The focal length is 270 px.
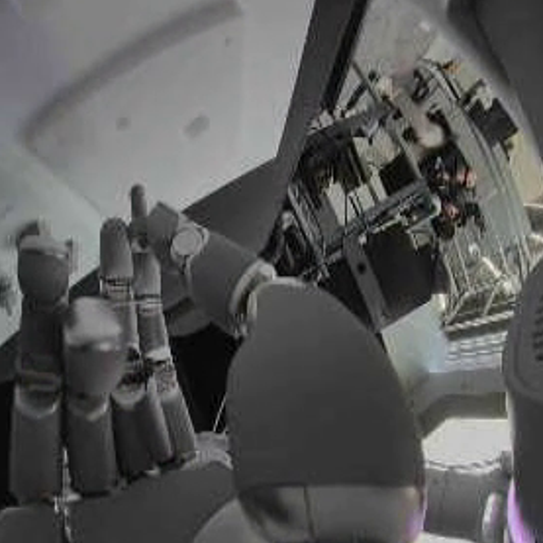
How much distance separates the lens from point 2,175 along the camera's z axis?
8.2 cm

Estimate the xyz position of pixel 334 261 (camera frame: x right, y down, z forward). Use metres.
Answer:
(0.298, -0.040, 1.262)

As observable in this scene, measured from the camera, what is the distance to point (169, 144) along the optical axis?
158 millimetres

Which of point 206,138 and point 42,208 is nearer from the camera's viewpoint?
point 42,208

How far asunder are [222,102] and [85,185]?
3.79 inches

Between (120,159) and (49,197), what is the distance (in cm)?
4.7

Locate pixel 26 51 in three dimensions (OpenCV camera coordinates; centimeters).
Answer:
(-8.1, -7.0, 5.6)

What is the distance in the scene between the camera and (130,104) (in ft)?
0.366

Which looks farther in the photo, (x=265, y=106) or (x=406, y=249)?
(x=406, y=249)

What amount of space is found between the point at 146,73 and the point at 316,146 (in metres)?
1.101

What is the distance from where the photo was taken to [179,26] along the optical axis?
94mm

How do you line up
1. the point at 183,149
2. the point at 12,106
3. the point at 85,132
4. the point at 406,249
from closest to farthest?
the point at 12,106 → the point at 85,132 → the point at 183,149 → the point at 406,249

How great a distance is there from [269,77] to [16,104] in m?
0.145

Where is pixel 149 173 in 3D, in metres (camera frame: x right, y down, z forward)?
(-0.083, -0.058, 0.170)

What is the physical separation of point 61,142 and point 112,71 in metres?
0.040

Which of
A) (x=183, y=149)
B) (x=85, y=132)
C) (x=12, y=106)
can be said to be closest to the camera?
(x=12, y=106)

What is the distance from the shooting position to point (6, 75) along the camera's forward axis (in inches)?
2.18

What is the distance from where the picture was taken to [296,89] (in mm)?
194

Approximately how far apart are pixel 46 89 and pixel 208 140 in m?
0.117

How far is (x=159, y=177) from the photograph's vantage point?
0.594 feet

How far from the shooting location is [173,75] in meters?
0.115

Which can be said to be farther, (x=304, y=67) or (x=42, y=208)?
(x=304, y=67)

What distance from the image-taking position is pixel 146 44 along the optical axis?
0.299 ft
